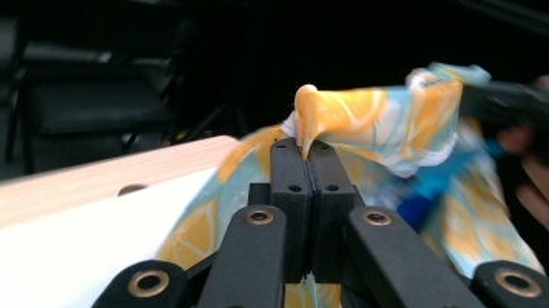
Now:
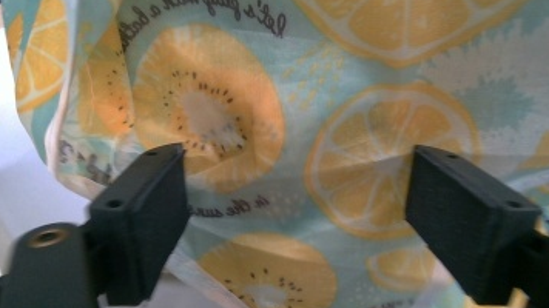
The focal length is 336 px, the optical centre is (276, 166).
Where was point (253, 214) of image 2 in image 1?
out of view
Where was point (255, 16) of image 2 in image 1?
out of view
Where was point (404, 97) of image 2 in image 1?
out of view
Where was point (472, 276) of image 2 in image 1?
on the gripper
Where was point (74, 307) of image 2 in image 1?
on the gripper
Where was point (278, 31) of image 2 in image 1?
out of view
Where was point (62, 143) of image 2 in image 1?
out of view
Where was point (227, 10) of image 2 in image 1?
out of view
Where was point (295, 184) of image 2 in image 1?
out of view
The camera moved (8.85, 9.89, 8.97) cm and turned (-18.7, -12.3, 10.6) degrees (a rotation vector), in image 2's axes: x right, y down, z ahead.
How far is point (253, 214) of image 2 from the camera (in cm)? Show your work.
Same point in image 1: out of view, so can't triangulate
Depth by eye ≈ 11.4 cm
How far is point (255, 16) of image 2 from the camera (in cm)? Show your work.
Same point in image 1: out of view, so can't triangulate
Depth by eye ≈ 9.3 cm
